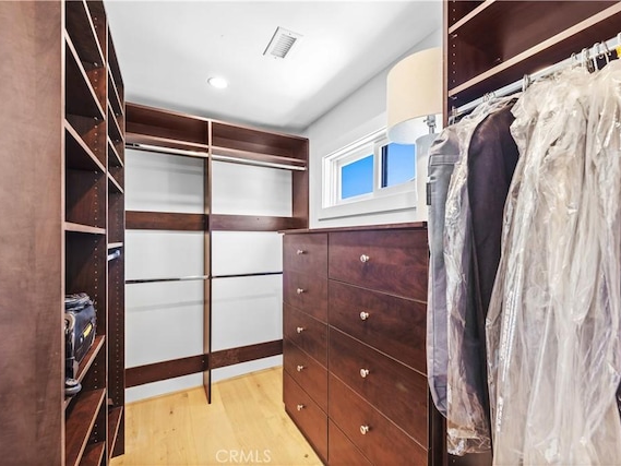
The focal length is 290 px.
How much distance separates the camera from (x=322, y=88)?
6.79ft

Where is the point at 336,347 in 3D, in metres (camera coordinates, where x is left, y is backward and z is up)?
(-0.12, -1.36, -0.53)

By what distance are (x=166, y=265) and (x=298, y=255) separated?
1.26 meters

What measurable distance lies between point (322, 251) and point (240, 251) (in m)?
1.39

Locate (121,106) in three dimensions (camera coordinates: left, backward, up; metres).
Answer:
(1.10, -1.69, 0.73)

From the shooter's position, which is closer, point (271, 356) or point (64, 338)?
point (64, 338)

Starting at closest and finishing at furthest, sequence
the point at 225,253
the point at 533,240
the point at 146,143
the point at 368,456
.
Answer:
the point at 533,240 < the point at 368,456 < the point at 146,143 < the point at 225,253

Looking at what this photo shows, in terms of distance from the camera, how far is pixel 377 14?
1.38 metres

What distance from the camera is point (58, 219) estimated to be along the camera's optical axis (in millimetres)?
649

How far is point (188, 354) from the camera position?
2.39 metres

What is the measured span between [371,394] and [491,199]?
863mm

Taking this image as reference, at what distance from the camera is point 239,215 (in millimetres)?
2650

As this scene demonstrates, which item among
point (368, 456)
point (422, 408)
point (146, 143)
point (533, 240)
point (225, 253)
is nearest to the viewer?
point (533, 240)

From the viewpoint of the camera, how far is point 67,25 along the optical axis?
0.88m

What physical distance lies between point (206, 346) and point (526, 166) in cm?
236

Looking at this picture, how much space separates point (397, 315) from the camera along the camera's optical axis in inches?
40.4

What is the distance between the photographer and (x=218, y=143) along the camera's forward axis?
2.57m

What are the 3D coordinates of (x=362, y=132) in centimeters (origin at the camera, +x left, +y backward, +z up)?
(-36, -204, 70)

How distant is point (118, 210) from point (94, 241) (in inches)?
24.0

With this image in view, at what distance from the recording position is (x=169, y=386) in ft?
7.65

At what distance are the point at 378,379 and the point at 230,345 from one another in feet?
5.91

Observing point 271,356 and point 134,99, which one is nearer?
point 134,99

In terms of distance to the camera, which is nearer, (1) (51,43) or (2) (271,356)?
(1) (51,43)
